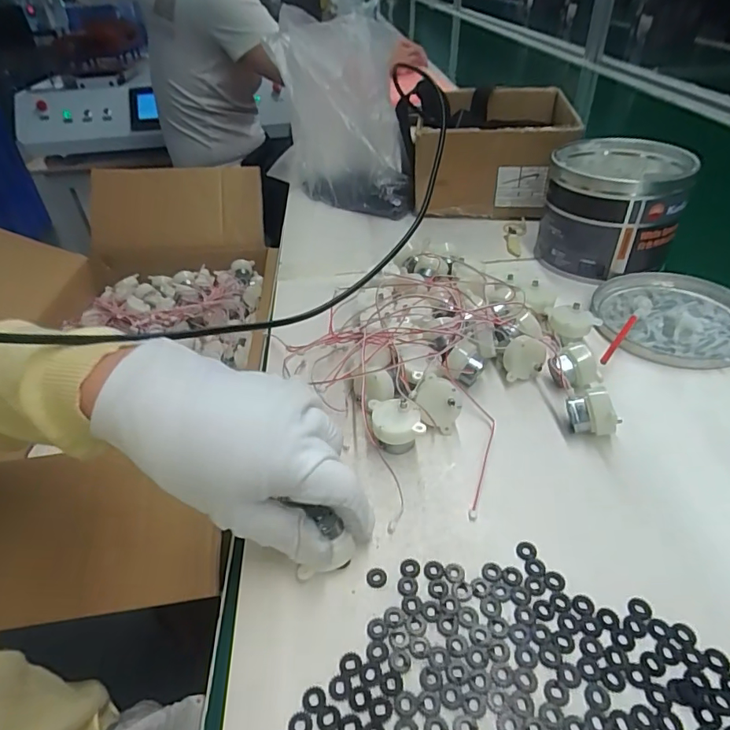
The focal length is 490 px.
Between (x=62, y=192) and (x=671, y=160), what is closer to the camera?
(x=671, y=160)

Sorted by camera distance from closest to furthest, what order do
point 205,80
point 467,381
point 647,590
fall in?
point 647,590, point 467,381, point 205,80

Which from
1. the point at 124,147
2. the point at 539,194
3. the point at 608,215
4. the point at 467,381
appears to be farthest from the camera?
the point at 124,147

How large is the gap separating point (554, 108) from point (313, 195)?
1.179 feet

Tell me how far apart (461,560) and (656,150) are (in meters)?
0.46

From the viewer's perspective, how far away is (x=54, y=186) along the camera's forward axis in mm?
1587

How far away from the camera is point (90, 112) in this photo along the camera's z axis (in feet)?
4.89

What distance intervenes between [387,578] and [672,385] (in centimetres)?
26.2

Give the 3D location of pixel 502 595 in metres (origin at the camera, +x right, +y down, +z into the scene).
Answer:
(0.071, 0.120, 0.257)

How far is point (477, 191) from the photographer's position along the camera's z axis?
1.975ft

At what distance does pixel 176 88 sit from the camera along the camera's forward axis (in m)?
1.08

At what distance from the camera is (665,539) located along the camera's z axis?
0.28 metres

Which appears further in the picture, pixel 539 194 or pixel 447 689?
pixel 539 194

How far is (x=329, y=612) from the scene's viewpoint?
0.25m

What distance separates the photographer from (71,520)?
0.40m

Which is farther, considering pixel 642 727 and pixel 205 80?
pixel 205 80

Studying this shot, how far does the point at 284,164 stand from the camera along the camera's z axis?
2.324ft

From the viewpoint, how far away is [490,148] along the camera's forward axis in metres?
0.56

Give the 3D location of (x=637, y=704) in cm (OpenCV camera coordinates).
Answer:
(11.9, 14.9, 21.6)

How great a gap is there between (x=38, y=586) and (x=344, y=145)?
57.1cm

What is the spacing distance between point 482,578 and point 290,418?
5.27 inches

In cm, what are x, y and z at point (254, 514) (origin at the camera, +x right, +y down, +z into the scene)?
(-5.5, 7.4, 24.4)
